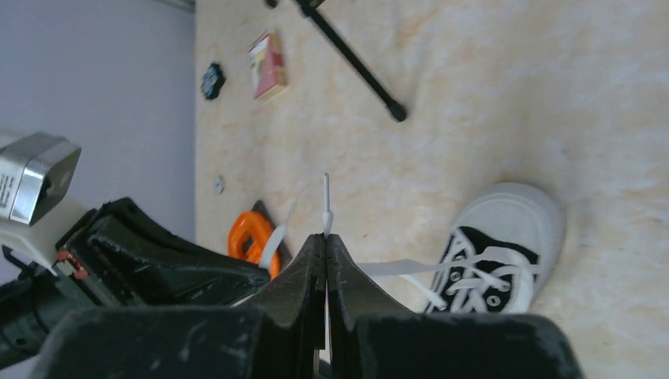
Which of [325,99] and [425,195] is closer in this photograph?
[425,195]

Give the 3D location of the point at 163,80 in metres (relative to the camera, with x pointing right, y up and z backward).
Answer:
(-0.399, 0.258, -0.789)

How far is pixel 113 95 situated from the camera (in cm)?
71.7

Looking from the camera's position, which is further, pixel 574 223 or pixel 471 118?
pixel 471 118

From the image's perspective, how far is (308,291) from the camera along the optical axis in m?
0.084

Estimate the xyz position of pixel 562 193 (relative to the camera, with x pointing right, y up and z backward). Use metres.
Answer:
(0.203, -0.001, -0.302)

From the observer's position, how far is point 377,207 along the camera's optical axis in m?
0.441

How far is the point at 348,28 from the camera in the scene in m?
0.466

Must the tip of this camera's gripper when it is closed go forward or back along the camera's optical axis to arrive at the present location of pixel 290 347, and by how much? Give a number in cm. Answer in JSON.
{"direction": "back", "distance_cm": 10.1}

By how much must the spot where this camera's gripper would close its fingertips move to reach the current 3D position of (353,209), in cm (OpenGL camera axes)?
(2.9, -0.4, -32.0)

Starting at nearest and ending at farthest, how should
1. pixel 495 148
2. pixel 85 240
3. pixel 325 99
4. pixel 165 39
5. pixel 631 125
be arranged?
1. pixel 85 240
2. pixel 631 125
3. pixel 495 148
4. pixel 325 99
5. pixel 165 39

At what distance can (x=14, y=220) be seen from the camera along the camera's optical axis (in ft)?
0.612

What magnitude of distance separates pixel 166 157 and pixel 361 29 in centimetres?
57.3

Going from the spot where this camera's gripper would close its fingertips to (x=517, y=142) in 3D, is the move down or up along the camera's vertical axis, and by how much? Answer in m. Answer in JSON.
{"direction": "up", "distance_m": 0.068}

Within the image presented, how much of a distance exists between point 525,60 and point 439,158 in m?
0.124

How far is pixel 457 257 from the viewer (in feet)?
1.057

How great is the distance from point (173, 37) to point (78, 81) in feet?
0.765

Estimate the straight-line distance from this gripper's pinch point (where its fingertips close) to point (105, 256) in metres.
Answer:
0.153

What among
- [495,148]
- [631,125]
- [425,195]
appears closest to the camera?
[631,125]

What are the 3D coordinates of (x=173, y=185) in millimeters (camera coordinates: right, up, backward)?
(-388, 14, -816)

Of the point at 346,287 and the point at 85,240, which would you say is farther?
the point at 85,240

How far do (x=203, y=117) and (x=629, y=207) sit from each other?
75.1 cm

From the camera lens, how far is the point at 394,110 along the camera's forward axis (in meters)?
0.394

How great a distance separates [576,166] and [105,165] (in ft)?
2.658

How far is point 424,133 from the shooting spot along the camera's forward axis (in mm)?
393

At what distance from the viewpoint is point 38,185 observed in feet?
0.591

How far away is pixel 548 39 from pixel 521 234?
0.178 meters
